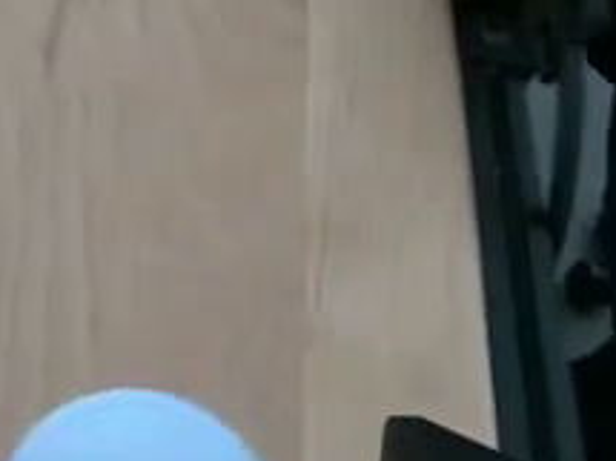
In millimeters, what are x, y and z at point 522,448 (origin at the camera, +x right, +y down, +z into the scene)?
(46, 49, 220)

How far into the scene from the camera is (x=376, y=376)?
0.22 metres

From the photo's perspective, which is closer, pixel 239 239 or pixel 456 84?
pixel 239 239

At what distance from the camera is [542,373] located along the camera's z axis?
9.26 inches

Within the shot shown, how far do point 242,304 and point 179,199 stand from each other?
0.03m

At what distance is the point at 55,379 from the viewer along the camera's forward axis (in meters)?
0.19

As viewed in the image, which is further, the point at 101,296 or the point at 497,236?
the point at 497,236

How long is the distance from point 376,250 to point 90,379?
8.0cm

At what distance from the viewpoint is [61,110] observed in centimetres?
22.7

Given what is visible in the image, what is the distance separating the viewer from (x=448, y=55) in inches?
11.02

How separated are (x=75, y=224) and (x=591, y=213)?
0.464ft

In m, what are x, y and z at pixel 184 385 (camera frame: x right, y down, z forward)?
(-0.027, 0.033, 0.199)

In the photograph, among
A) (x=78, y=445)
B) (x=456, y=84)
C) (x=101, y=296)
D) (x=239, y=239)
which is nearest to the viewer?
(x=78, y=445)

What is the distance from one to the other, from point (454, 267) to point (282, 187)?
0.05 metres

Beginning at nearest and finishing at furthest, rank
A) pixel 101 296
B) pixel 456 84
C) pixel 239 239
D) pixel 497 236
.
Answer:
1. pixel 101 296
2. pixel 239 239
3. pixel 497 236
4. pixel 456 84

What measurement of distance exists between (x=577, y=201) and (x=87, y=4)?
13.8cm

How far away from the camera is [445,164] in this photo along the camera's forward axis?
0.846 feet

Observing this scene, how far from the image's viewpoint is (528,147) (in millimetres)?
261

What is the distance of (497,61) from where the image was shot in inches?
10.76

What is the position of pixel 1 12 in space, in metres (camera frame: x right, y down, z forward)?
(-0.080, -0.058, 0.237)

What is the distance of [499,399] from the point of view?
22.5 cm

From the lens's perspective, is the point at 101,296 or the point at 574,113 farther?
the point at 574,113

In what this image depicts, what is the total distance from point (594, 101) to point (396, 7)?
6.0cm
